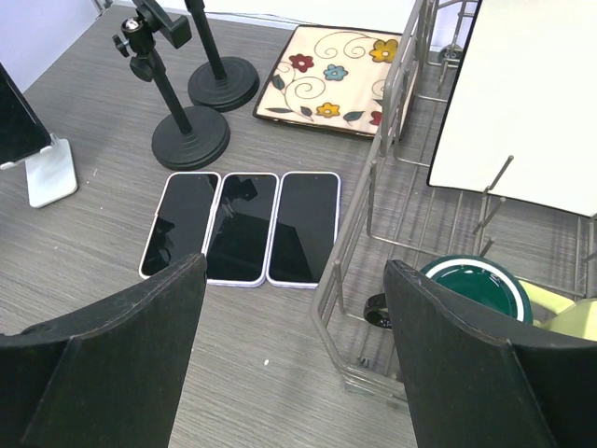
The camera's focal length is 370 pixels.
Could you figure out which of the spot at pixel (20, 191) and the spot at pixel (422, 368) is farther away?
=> The spot at pixel (20, 191)
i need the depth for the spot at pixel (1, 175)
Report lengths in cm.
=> 53.3 cm
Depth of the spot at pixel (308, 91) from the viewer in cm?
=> 53.1 cm
